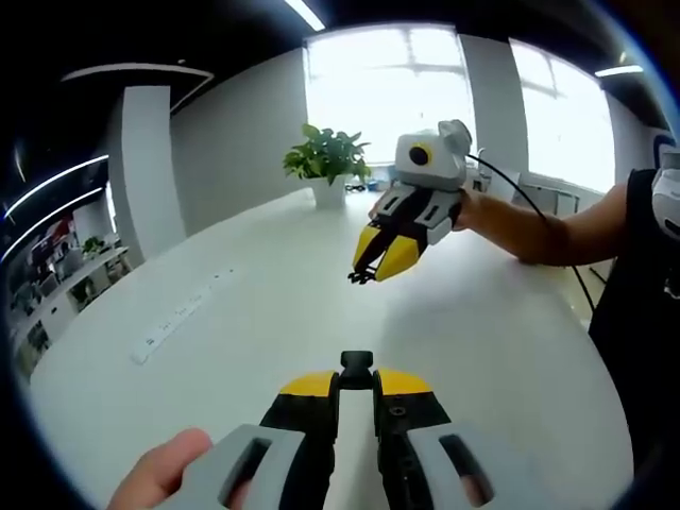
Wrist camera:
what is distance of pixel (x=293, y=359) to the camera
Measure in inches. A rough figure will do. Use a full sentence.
Measured from the camera, pixel (x=293, y=359) is 8 in away.
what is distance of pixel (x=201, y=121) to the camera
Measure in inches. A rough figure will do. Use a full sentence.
Measured from the camera, pixel (x=201, y=121) is 80 in away.
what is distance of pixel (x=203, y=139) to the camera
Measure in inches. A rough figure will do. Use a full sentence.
Measured from the camera, pixel (x=203, y=139) is 81 in away.
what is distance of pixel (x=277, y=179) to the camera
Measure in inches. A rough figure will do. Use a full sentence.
Measured from the camera, pixel (x=277, y=179) is 91 in away.
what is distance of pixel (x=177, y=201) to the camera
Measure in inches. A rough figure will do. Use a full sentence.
Measured from the camera, pixel (x=177, y=201) is 79 in away.
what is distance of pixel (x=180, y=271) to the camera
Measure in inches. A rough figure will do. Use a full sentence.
Measured from the camera, pixel (x=180, y=271) is 18 in away.
